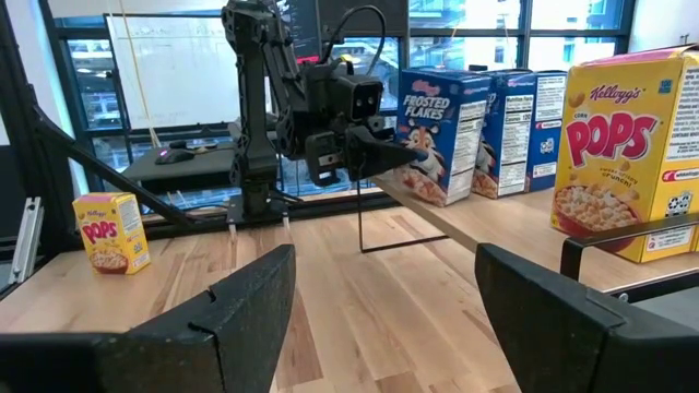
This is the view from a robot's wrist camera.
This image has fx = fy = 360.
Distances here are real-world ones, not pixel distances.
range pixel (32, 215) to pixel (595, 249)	0.80 m
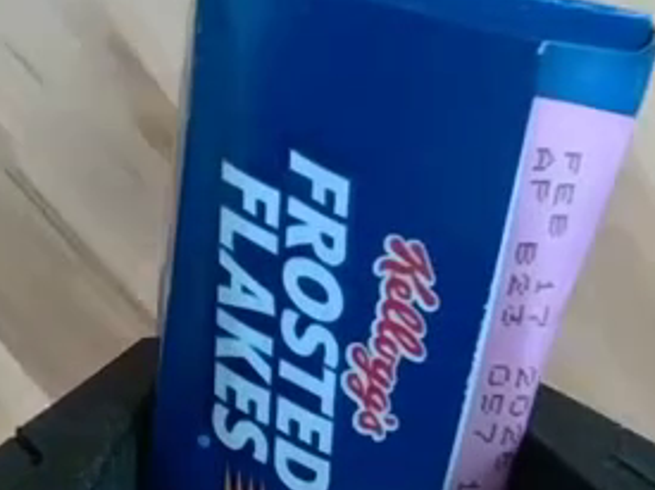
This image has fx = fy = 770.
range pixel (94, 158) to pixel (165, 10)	0.05 m
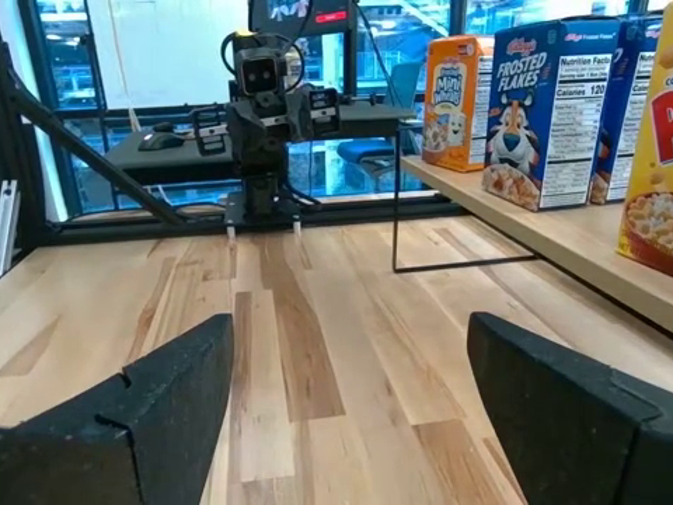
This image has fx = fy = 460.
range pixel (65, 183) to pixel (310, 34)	2.60 m
